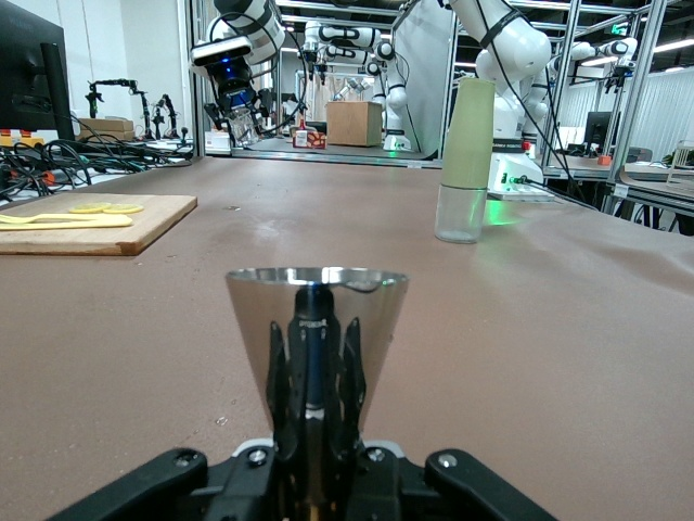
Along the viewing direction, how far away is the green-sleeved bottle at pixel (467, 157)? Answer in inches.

about 23.6 in

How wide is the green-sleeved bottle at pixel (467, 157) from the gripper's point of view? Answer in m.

about 0.068 m

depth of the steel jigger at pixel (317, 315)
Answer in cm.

about 9.7 cm

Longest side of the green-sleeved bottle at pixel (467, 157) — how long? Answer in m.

about 0.230 m

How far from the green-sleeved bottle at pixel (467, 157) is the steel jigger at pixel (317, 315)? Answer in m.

about 0.556 m

